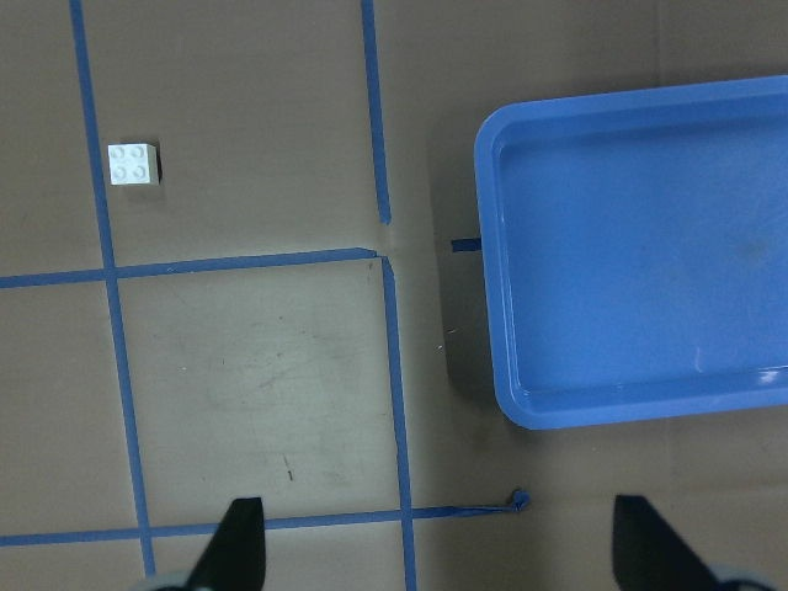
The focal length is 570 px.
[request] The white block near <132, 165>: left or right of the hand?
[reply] Left.
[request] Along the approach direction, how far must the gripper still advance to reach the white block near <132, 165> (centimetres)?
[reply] 33.0cm.
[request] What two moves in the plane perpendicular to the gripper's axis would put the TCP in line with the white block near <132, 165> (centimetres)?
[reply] 23.6cm left / 13.1cm up.
